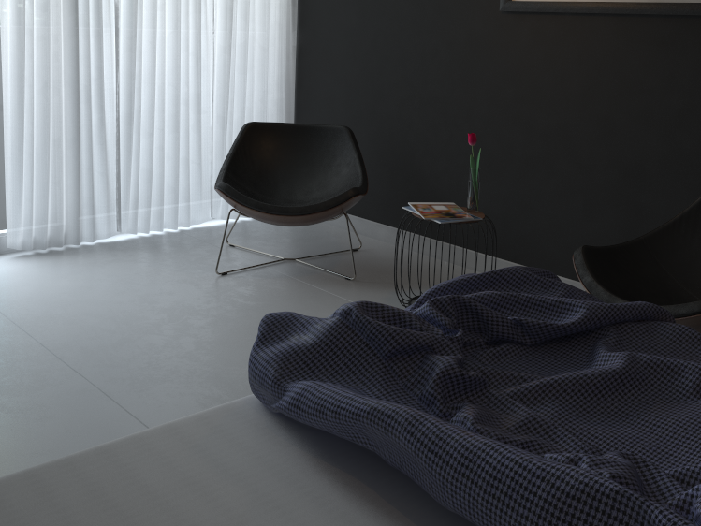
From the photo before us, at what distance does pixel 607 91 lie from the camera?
3605 mm

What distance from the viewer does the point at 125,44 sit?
439cm

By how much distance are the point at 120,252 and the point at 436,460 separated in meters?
3.38

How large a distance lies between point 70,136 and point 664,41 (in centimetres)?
296

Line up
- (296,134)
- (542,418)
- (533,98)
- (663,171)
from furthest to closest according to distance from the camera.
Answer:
(296,134)
(533,98)
(663,171)
(542,418)

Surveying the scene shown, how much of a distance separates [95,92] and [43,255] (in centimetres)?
90

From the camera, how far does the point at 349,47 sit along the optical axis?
4786 mm

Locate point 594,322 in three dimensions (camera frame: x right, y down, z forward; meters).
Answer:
(0.55, 0.13, 1.90)

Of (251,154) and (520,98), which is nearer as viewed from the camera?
(520,98)

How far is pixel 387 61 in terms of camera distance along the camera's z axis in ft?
15.0

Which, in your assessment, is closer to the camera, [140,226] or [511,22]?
[511,22]

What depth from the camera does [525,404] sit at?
1677 mm

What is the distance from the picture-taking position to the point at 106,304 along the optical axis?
3.65m

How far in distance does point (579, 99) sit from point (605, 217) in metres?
0.55

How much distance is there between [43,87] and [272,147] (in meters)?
1.23

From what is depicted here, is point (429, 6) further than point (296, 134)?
No

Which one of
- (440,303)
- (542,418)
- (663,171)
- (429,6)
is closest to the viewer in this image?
(542,418)

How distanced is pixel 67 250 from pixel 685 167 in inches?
121

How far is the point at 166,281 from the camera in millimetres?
3989

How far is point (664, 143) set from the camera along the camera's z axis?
3458 mm

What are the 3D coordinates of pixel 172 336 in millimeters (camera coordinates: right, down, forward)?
(-705, 287, 3334)

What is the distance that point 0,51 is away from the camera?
160 inches

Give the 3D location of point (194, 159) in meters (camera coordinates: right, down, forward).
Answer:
(-0.93, -0.61, 4.86)
